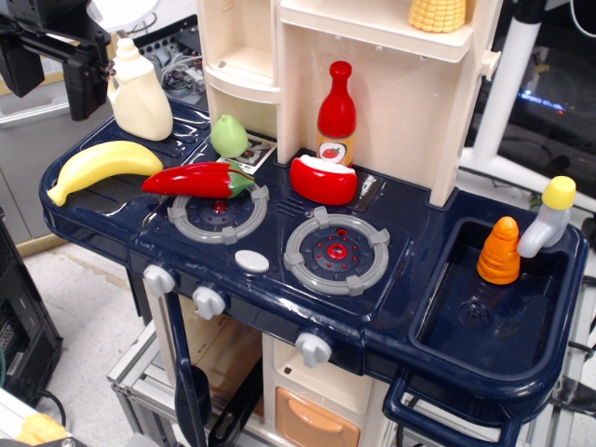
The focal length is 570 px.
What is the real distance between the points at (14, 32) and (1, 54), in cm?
1.8
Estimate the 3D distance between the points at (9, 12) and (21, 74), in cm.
5.6
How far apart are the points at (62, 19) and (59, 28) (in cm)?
1.1
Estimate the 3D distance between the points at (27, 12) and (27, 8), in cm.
0.3
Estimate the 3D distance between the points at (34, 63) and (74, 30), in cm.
7.3
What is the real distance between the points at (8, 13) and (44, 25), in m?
0.029
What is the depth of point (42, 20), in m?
0.348
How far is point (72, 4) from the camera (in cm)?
36.5
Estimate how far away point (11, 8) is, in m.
0.351
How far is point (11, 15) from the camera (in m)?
0.355
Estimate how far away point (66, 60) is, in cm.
36.4
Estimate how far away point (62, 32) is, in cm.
35.2
